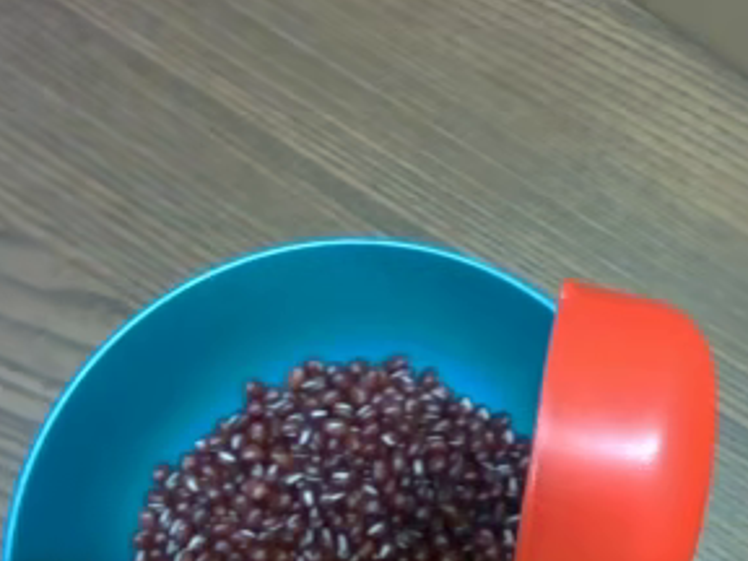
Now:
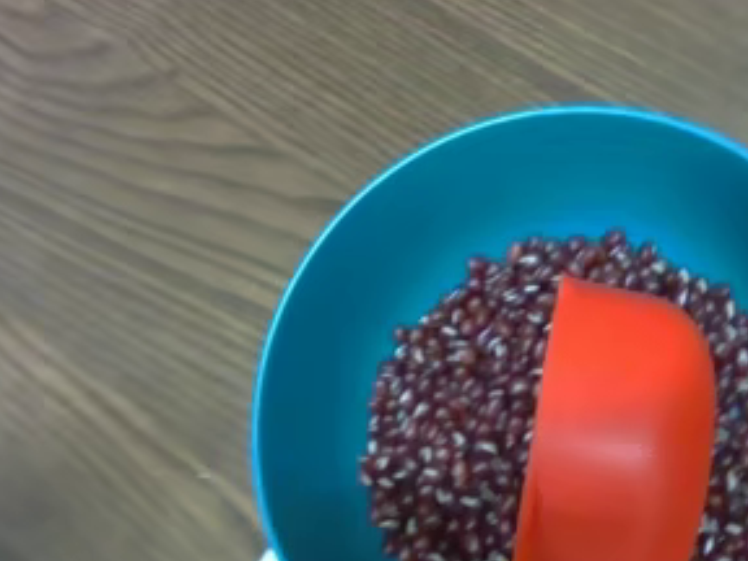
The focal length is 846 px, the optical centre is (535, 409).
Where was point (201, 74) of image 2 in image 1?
out of view
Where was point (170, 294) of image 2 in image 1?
out of view
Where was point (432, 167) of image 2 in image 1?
[247, 278]
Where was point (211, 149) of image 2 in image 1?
out of view
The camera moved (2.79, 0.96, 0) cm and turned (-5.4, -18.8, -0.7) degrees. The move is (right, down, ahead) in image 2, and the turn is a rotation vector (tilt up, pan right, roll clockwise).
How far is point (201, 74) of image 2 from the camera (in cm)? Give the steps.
Match in image 1: out of view, so can't triangulate
Depth by eye ~ 36.0 cm
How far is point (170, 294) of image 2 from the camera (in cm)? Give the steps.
Match in image 1: out of view, so can't triangulate
Depth by eye ~ 34.4 cm
